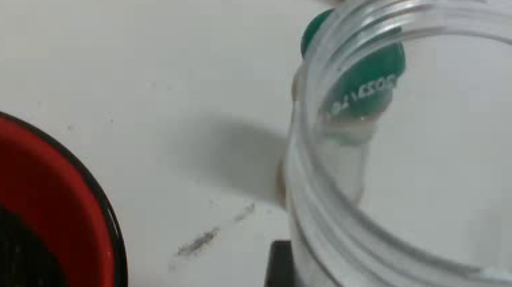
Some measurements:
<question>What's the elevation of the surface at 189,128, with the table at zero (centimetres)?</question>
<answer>It's 0.0cm up.</answer>
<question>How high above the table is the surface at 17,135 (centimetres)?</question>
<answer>Its height is 6.0cm.</answer>
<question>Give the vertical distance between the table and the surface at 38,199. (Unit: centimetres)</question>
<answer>Its height is 4.0cm.</answer>
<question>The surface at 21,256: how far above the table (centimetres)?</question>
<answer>It's 2.2cm up.</answer>
